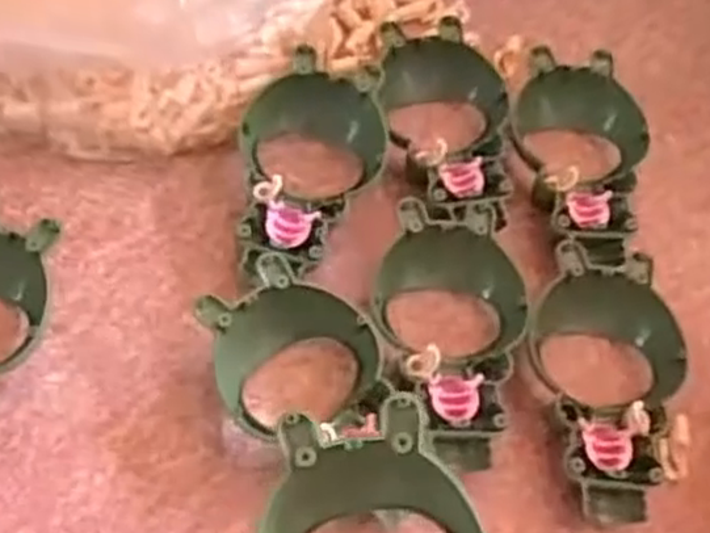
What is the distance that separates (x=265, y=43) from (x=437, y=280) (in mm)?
121

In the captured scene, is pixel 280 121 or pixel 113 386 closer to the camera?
pixel 113 386

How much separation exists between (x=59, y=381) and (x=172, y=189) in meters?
0.09

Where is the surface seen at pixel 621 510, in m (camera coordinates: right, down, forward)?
(0.095, 0.087, 0.319)

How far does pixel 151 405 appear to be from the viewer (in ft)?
1.06

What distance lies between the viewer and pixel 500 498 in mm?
330

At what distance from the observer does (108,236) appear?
1.158ft

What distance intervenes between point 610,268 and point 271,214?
0.14 meters

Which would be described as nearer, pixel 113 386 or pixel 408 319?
pixel 113 386

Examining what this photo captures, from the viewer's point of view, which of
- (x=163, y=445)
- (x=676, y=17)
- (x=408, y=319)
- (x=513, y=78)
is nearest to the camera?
(x=163, y=445)

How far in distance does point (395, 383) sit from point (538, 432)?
0.202 ft

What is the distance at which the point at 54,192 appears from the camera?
0.36m

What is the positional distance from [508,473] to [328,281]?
10.2 centimetres

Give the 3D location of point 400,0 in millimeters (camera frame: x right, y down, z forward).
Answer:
(22, -129, 432)

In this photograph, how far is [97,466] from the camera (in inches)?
12.16

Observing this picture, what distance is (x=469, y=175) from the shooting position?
0.38m

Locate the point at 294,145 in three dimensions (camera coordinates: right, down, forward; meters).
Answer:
(-0.027, -0.054, 0.392)

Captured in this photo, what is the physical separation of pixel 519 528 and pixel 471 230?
0.11 metres

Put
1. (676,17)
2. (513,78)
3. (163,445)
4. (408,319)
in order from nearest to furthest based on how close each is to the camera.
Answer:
(163,445) → (408,319) → (513,78) → (676,17)

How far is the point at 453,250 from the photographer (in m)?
0.35

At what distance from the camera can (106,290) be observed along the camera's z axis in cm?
34.1

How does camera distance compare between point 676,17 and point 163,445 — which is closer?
point 163,445

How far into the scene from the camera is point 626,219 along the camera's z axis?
1.219 feet
